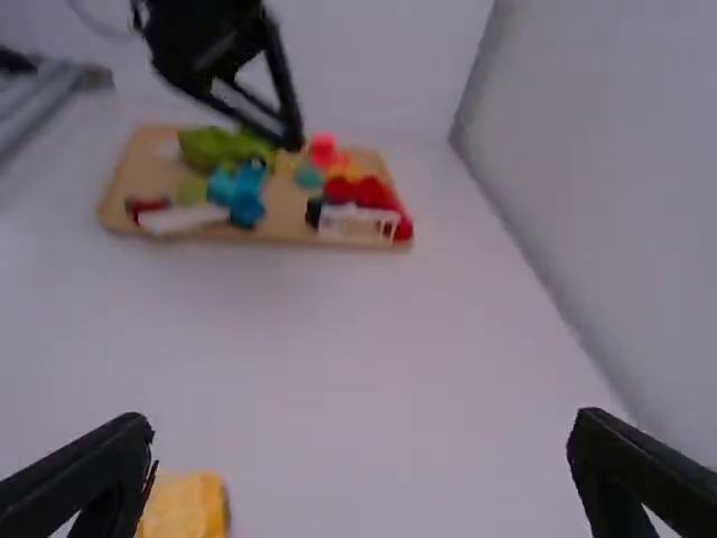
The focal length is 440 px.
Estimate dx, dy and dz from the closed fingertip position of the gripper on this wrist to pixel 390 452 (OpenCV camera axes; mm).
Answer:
(24, 108, 256)

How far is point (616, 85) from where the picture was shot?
513 mm

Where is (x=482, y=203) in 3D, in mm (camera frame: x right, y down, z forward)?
(201, -116, 722)

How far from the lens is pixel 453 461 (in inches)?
14.06

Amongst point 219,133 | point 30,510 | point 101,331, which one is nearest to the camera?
point 30,510

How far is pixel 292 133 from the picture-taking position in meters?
0.263

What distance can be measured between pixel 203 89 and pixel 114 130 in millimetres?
508

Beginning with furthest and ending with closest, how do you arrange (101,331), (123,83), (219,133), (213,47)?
(123,83)
(219,133)
(101,331)
(213,47)

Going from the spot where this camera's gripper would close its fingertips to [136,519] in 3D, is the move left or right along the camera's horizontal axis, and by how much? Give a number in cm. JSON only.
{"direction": "left", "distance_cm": 4.6}

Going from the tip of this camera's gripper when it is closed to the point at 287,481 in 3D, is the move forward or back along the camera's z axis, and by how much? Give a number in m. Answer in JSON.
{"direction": "forward", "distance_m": 0.221}

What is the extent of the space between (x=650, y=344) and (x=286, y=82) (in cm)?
43.4

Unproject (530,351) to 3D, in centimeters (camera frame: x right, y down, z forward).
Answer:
(18.6, 8.4, 47.7)

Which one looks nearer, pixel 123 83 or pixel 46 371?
pixel 46 371

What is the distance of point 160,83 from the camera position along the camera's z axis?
75.4cm

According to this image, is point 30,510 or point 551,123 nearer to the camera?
point 30,510

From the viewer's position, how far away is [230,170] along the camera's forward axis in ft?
1.926

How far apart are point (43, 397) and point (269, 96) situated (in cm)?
63.3

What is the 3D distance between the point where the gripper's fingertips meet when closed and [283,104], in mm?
213

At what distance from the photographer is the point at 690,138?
42.1 centimetres

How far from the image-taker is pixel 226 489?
30.3 centimetres

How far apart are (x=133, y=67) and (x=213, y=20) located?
61.0 centimetres

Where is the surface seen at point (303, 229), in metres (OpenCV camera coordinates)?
(-0.071, -0.056, 0.550)

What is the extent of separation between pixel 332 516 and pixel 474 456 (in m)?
0.130

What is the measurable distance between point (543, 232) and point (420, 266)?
20.2cm

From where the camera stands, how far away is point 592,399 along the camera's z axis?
0.443m

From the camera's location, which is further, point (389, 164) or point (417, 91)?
point (417, 91)

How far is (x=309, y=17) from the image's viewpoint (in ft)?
2.368
